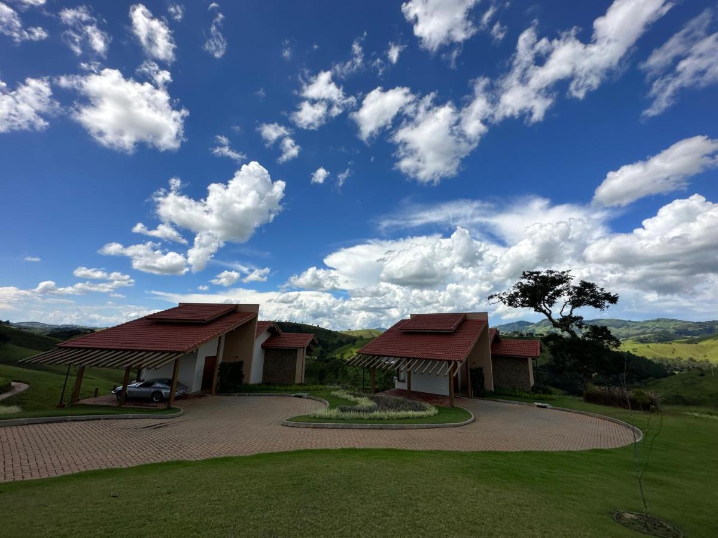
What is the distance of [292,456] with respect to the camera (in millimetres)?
9250

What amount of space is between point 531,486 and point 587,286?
111 feet

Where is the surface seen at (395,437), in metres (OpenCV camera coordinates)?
(1.46, 6.66, 12.47)

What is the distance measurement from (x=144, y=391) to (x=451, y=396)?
18291mm

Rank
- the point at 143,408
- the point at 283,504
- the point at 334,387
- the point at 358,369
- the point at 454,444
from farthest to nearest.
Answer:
the point at 358,369, the point at 334,387, the point at 143,408, the point at 454,444, the point at 283,504

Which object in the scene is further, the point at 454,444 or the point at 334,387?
the point at 334,387

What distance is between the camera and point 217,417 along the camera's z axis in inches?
608

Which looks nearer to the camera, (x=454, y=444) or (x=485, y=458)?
(x=485, y=458)

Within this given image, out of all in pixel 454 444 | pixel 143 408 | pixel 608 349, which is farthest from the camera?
pixel 608 349

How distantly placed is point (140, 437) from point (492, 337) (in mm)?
26271

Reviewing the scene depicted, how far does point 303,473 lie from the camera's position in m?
7.42

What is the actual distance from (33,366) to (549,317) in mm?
74028

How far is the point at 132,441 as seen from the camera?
10.8m

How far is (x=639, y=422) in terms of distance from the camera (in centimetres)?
1678

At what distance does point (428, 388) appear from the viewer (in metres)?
24.8

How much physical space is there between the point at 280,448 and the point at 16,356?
65523mm

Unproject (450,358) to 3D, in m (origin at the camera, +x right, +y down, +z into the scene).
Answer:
(5.84, 5.73, 20.19)

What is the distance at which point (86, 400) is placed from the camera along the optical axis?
18.6 meters

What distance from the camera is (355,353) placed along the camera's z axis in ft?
84.1

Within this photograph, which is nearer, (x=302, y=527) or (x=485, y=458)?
(x=302, y=527)

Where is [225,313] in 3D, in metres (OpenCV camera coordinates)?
(-10.37, 3.47, 24.56)

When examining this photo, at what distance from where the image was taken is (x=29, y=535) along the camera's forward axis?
4.49 m

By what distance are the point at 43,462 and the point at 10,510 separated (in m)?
4.11
